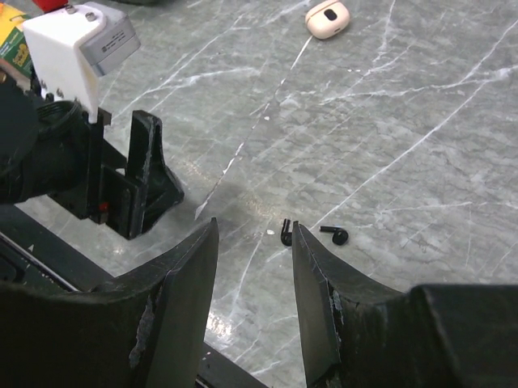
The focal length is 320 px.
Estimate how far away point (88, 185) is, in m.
0.235
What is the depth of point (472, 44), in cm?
38.8
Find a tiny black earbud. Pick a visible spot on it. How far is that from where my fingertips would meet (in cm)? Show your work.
Where the fingertips would meet: pixel (253, 231), depth ≈ 14.9 cm
Tiny black earbud: pixel (341, 236), depth ≈ 33.5 cm
Ahead = object depth - fingertip depth = 33.5 - 14.9 = 18.6 cm
Right of the fingertips ≈ 8.5 cm
Down from the fingertips ≈ 2.8 cm
Total distance = √(ahead² + right² + down²) = √(18.6² + 8.5² + 2.8²) = 20.6 cm
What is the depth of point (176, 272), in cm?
8.8
